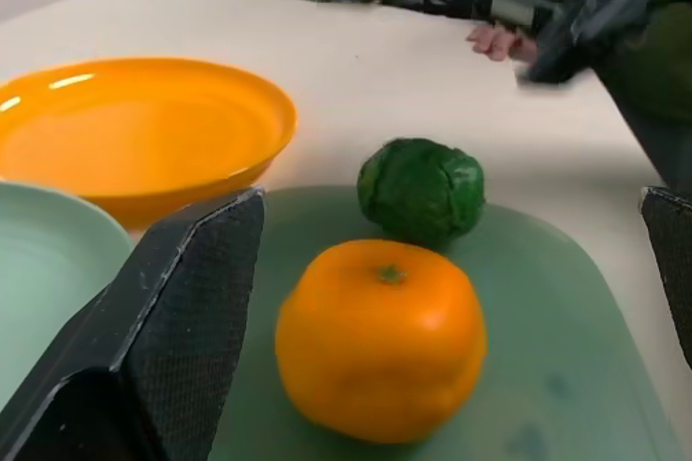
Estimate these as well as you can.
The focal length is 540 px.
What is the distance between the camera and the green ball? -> About 10.0 inches.
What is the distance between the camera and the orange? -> About 6.4 inches.
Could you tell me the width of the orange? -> About 2.7 inches.
